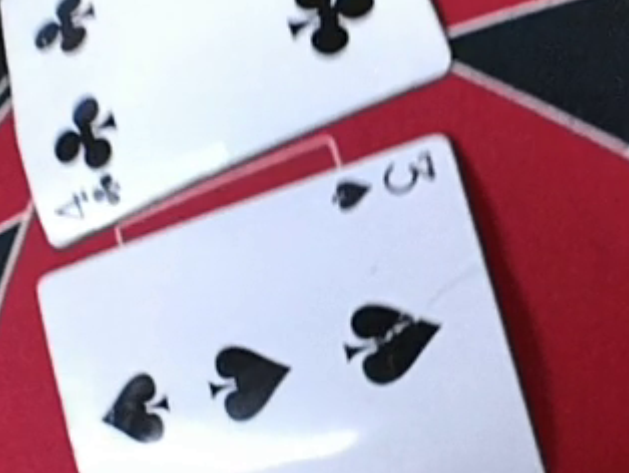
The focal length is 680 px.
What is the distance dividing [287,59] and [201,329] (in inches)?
1.91

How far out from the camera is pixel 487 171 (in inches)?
4.17

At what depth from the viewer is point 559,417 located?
0.100 metres

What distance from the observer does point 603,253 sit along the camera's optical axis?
0.327ft

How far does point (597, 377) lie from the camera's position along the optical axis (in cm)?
9.9

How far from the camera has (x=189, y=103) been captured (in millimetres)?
121

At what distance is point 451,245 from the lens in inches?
4.09

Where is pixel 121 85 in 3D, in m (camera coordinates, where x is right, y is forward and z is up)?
(-0.037, 0.125, 0.029)

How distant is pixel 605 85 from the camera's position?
0.101m

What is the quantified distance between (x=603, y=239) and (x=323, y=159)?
4.8 centimetres

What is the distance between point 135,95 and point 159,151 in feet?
0.041

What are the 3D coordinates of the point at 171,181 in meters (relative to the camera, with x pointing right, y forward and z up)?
(-0.026, 0.121, 0.010)

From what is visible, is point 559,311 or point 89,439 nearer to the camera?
point 559,311

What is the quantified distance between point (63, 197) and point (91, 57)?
0.028 metres

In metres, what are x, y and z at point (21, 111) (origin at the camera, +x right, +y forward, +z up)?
(-0.061, 0.132, 0.027)

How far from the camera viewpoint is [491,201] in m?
0.105

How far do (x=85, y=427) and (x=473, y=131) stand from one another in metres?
0.089

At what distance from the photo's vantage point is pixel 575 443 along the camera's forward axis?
0.099 metres

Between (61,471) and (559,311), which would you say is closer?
(559,311)

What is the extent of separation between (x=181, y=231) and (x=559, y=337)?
0.219 ft
